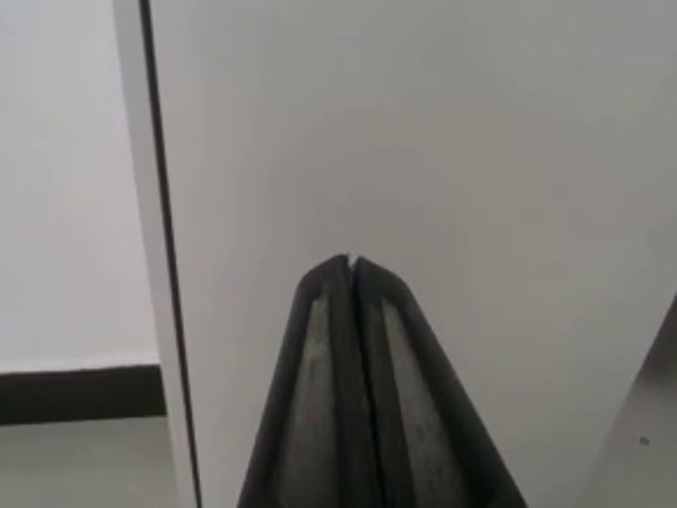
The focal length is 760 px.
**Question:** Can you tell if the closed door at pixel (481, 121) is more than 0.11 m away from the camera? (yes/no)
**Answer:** Yes.

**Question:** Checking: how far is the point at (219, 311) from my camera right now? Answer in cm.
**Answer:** ~31.4 cm.

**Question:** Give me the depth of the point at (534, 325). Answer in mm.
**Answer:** ~352 mm.

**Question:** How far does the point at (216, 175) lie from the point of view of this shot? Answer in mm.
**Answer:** ~275 mm.

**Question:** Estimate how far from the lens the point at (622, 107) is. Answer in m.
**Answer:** ~0.289 m.

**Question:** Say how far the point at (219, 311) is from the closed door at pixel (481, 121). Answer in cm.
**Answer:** ~12.7 cm.

